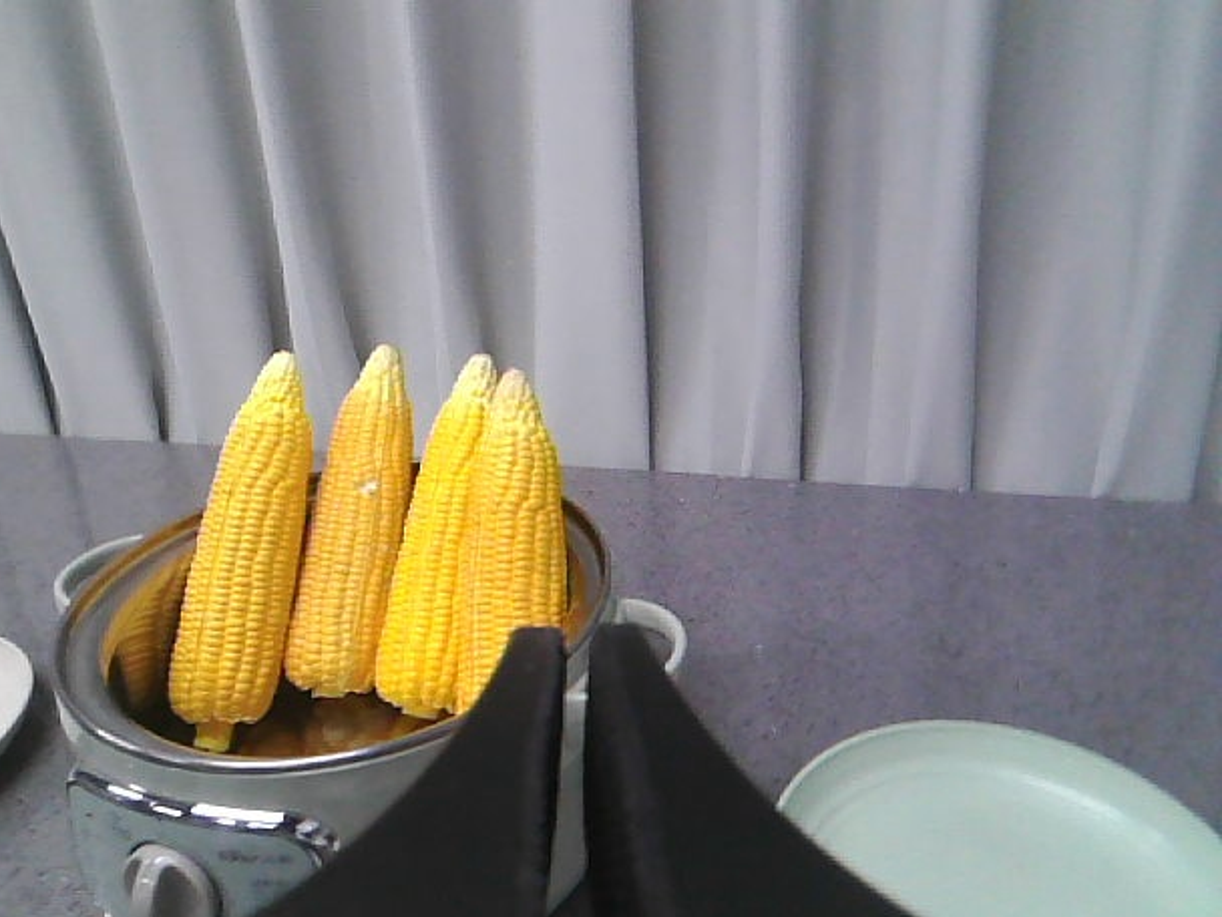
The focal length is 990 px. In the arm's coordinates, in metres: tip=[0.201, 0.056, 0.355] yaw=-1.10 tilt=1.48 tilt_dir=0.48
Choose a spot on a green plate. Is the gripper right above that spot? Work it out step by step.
Green plate: at (1022, 837)
Spot straight below the gripper: below the image
Offset right in the image: about 0.177 m
Offset up in the image: about 0.231 m
Image right, in the arm's axes = (cos(yaw), sin(yaw)) = (cos(-1.10), sin(-1.10)) = (0.454, -0.891)
Image up, in the arm's axes = (-sin(yaw), cos(yaw)) = (0.891, 0.454)
Move = offset right * image right + offset up * image up = 0.177 * (0.454, -0.891) + 0.231 * (0.891, 0.454) = (0.286, -0.053) m
Goal = tip + move = (0.201, 0.056) + (0.286, -0.053) = (0.487, 0.003) m
Length of the move = sqrt(0.286^2 + (-0.053)^2) = 0.291 m
Lined up (within 0.02 m)? 0.291 >= 0.02, so no
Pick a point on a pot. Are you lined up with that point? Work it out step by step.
Pot: at (159, 825)
Spot straight below the gripper: below the image
Offset right in the image: about -0.160 m
Offset up in the image: about 0.160 m
Image right, in the arm's axes = (cos(yaw), sin(yaw)) = (cos(-1.10), sin(-1.10)) = (0.454, -0.891)
Image up, in the arm's axes = (-sin(yaw), cos(yaw)) = (0.891, 0.454)
Move = offset right * image right + offset up * image up = -0.160 * (0.454, -0.891) + 0.160 * (0.891, 0.454) = (0.070, 0.215) m
Goal = tip + move = (0.201, 0.056) + (0.070, 0.215) = (0.271, 0.271) m
Length of the move = sqrt(0.070^2 + 0.215^2) = 0.226 m
Lined up (within 0.02 m)? 0.226 >= 0.02, so no
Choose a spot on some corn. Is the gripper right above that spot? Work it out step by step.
Corn: at (370, 533)
Spot straight below the gripper: below the image
Offset right in the image: about -0.114 m
Offset up in the image: about 0.326 m
Image right, in the arm's axes = (cos(yaw), sin(yaw)) = (cos(-1.10), sin(-1.10)) = (0.454, -0.891)
Image up, in the arm's axes = (-sin(yaw), cos(yaw)) = (0.891, 0.454)
Move = offset right * image right + offset up * image up = -0.114 * (0.454, -0.891) + 0.326 * (0.891, 0.454) = (0.239, 0.250) m
Goal = tip + move = (0.201, 0.056) + (0.239, 0.250) = (0.440, 0.306) m
Length of the move = sqrt(0.239^2 + 0.250^2) = 0.346 m
Lined up (within 0.02 m)? 0.346 >= 0.02, so no
